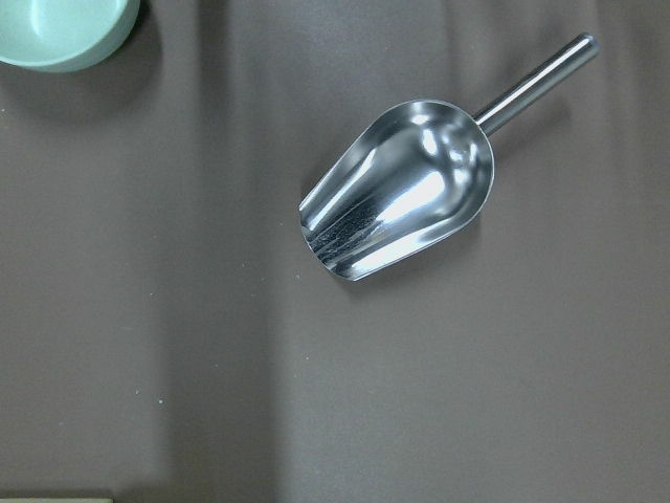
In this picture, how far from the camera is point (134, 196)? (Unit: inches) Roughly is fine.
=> 15
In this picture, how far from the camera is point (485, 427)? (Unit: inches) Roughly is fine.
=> 14
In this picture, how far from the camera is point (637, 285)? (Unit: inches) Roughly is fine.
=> 14
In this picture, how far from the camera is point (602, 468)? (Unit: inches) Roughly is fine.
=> 14
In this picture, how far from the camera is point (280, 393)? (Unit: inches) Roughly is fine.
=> 15
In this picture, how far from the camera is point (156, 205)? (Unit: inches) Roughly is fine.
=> 15
